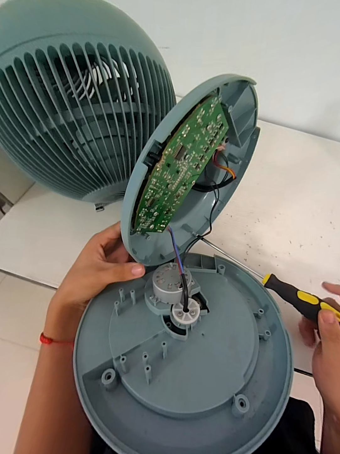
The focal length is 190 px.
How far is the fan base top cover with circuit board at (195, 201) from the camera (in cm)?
26.5
